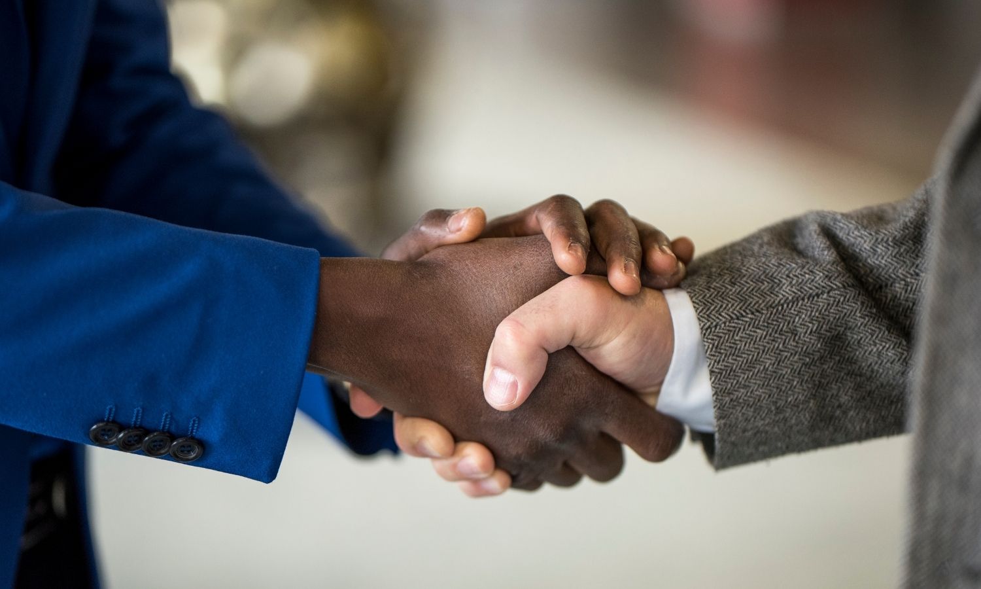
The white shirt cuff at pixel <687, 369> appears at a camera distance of 64 centimetres.
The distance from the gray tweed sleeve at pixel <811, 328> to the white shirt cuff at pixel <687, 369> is 6 centimetres.
